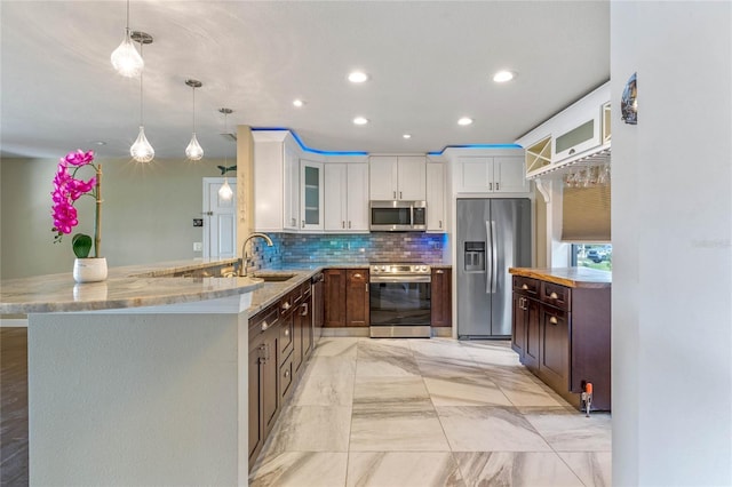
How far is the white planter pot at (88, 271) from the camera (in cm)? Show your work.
Opposite edges: (72, 270), (107, 270)
Actual size ≈ 13.8 cm
Apparent size = 107 - 72 = 35 px
Focal length ≈ 360 px
Distance = focal length · actual size / apparent size = 360 · 13.8 / 35 = 141.9 cm
